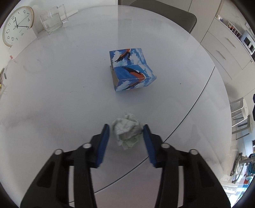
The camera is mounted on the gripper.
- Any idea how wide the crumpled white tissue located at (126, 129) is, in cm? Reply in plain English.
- The real-world width of the crumpled white tissue located at (126, 129) is close to 3.5 cm.
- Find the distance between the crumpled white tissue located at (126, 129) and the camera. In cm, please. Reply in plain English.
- Looking through the camera, the crumpled white tissue located at (126, 129) is about 10.7 cm away.
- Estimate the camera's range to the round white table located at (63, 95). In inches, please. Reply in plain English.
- The round white table located at (63, 95) sits 5.7 in from the camera.
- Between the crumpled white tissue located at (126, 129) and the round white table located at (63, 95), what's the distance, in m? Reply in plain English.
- The Euclidean distance from the crumpled white tissue located at (126, 129) to the round white table located at (63, 95) measures 0.122 m.
